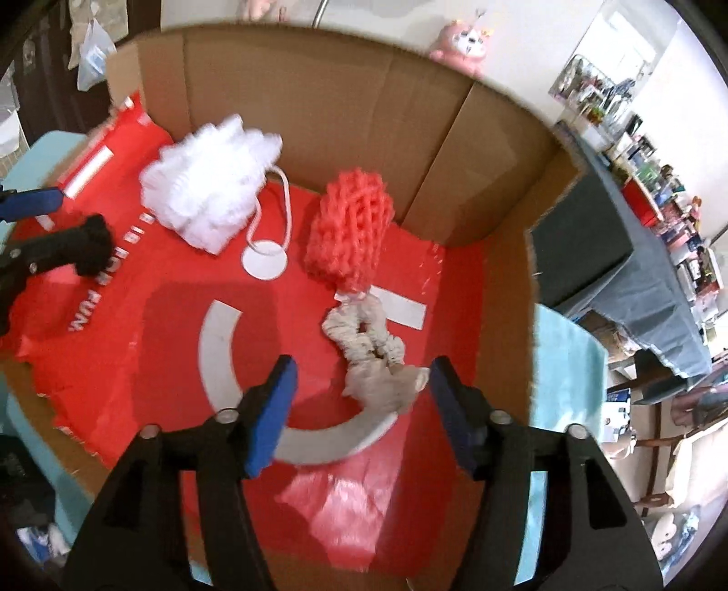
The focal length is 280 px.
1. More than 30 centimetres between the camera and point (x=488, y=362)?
No
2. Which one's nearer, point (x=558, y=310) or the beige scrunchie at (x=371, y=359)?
Pretty sure it's the beige scrunchie at (x=371, y=359).
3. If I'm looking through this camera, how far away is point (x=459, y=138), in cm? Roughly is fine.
Its depth is about 15 centimetres.
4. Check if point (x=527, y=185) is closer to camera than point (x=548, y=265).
Yes
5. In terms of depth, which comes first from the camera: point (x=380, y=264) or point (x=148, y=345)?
Looks like point (x=148, y=345).
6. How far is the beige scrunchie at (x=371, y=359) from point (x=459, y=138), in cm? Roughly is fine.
Roughly 14 centimetres.
